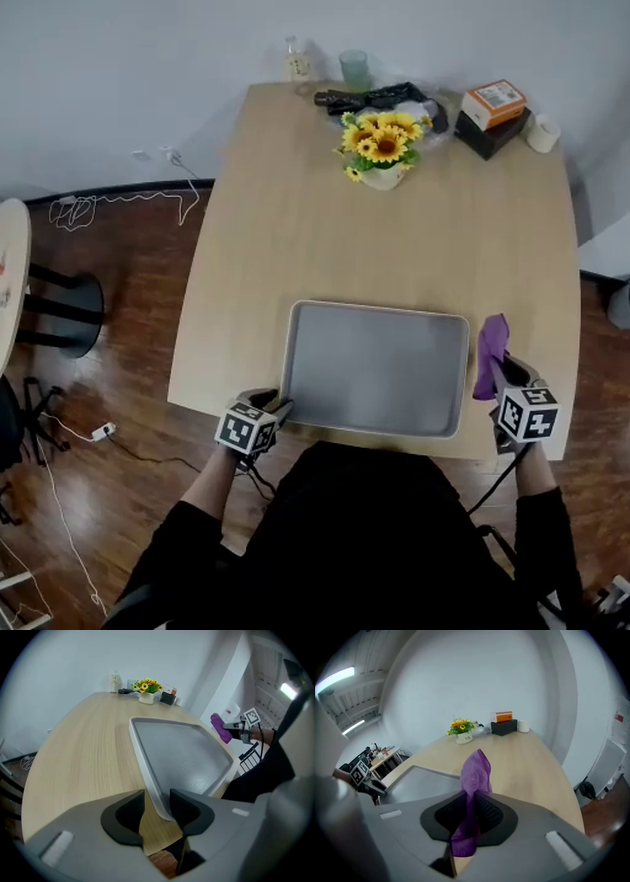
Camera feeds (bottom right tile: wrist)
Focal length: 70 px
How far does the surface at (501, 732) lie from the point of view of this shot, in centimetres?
51 cm
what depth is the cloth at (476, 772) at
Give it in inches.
4 in
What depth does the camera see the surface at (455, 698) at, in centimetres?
73 cm
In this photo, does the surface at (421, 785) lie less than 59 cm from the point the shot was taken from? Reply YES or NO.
YES
